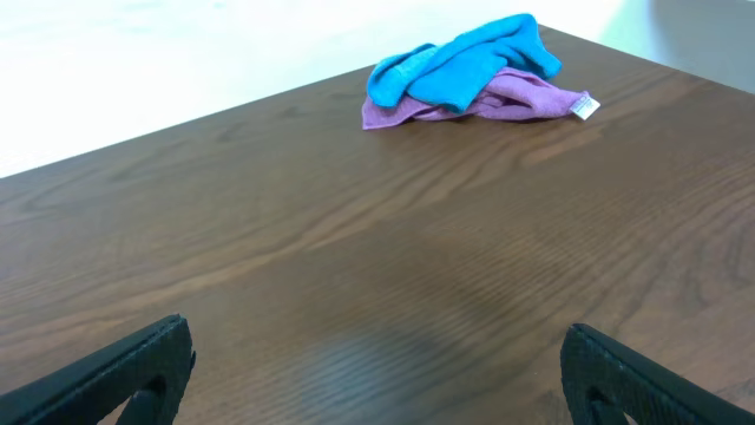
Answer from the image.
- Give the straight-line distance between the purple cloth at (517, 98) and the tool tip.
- 383 mm
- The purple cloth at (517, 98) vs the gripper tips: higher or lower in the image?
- higher
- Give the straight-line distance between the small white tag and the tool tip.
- 411 mm
